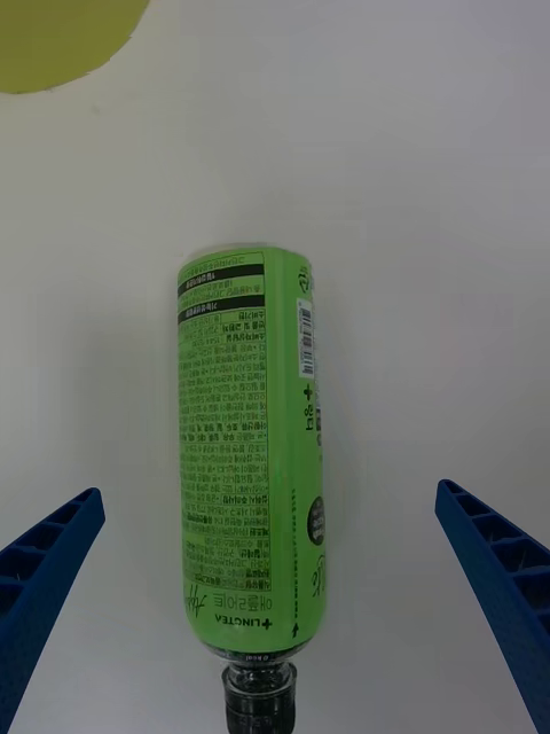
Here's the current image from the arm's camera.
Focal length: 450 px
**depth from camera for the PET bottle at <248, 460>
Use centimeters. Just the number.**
17.4

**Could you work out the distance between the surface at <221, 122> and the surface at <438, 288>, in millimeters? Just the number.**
153

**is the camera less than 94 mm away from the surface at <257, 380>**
no

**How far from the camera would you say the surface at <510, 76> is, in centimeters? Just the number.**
24.8

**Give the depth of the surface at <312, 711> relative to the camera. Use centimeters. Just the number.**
22.0

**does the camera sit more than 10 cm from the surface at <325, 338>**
yes

